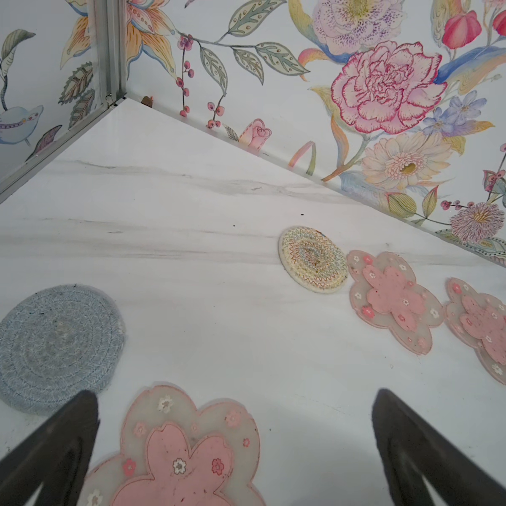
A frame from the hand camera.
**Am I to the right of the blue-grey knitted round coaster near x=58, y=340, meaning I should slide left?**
Yes

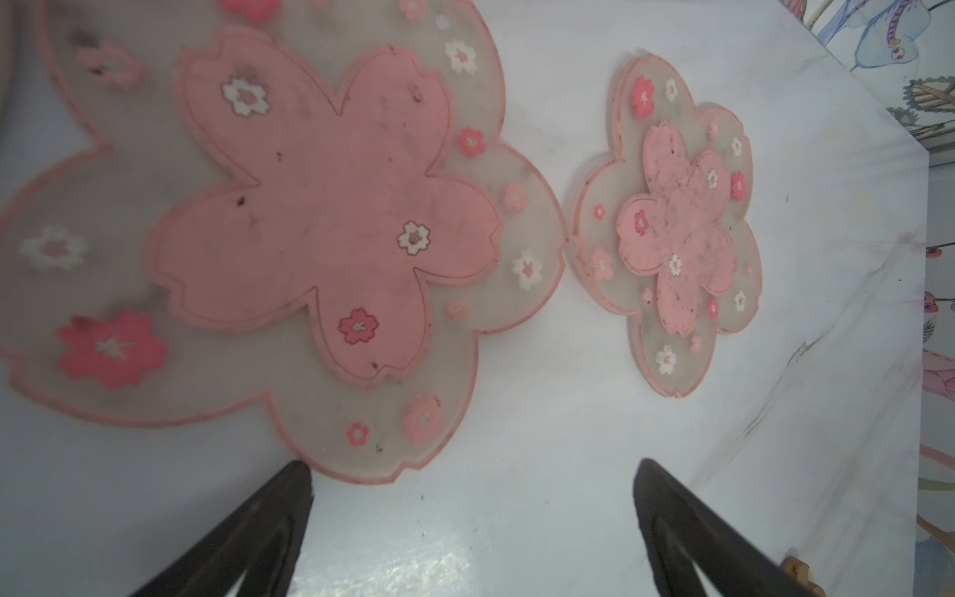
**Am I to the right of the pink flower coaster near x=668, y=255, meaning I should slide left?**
No

